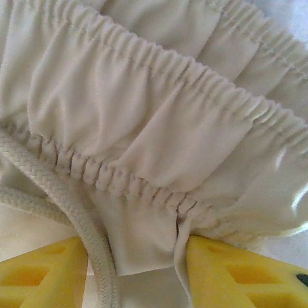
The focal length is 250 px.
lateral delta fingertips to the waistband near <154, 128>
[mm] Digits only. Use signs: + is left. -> -5
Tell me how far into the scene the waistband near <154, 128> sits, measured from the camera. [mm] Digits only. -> 71
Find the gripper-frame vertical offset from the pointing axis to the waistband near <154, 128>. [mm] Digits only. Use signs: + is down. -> -48
